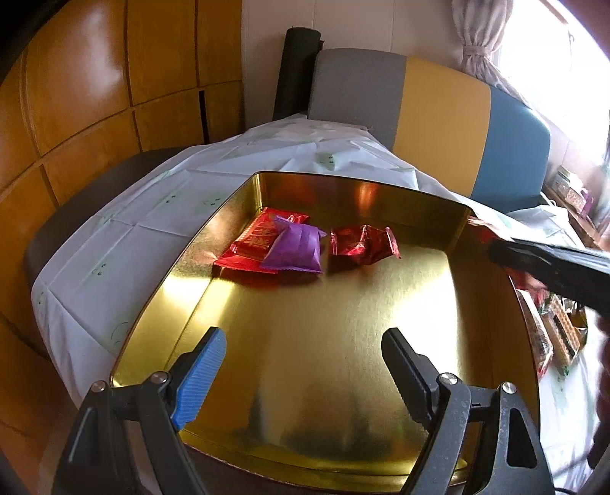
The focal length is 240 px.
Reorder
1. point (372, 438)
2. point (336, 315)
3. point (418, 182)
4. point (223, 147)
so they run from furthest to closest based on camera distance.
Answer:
1. point (223, 147)
2. point (418, 182)
3. point (336, 315)
4. point (372, 438)

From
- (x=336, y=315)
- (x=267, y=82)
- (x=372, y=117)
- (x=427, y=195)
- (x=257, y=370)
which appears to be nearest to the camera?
(x=257, y=370)

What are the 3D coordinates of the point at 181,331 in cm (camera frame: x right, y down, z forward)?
(-10.0, 5.4, 17.0)

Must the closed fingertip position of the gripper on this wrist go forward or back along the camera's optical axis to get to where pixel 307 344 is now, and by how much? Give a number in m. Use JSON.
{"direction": "forward", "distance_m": 0.040}

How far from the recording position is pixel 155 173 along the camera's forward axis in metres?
0.41

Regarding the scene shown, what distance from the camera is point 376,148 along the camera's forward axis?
0.44 metres

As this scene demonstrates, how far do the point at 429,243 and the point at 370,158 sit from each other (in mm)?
239

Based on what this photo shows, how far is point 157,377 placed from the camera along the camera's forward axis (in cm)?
6.7

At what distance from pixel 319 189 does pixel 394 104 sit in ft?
2.48

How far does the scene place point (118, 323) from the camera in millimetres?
171

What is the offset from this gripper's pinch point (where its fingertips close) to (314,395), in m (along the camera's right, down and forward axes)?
(0.008, 0.054, 0.012)

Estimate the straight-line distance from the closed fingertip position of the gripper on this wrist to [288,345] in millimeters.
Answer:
47

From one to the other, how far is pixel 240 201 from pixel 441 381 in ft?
0.80

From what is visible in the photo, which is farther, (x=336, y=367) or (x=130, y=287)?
(x=130, y=287)

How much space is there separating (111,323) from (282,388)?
7.07 inches

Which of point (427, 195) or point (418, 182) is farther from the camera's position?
point (418, 182)

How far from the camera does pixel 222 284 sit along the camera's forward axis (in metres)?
0.21

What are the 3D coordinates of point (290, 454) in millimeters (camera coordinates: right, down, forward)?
(-7, 120, 112)

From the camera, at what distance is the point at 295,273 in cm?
22.0

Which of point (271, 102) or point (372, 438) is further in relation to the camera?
point (271, 102)

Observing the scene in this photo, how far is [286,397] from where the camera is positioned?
0.463 ft

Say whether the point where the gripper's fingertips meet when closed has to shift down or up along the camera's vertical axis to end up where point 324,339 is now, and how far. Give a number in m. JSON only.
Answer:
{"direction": "down", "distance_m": 0.022}

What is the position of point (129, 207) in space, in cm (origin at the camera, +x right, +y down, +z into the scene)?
(-30.5, -10.2, 31.9)

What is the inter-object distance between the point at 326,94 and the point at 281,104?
9.29 inches

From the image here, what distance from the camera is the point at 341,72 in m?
0.70

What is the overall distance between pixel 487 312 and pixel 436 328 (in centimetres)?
6.1

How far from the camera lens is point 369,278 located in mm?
217
